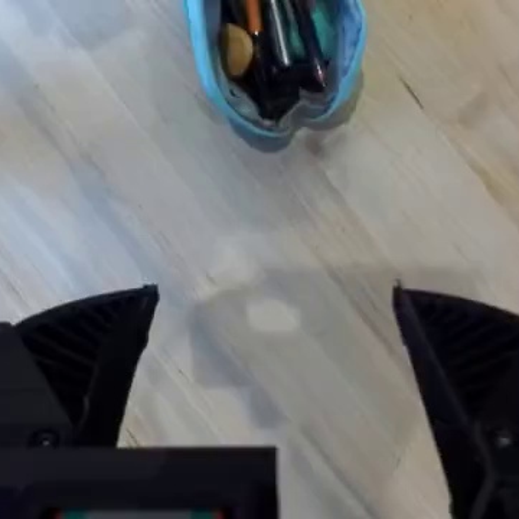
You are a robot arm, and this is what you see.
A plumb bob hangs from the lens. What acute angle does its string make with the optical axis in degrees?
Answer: ~3°
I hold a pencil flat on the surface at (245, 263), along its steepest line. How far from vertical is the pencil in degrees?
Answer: ~90°
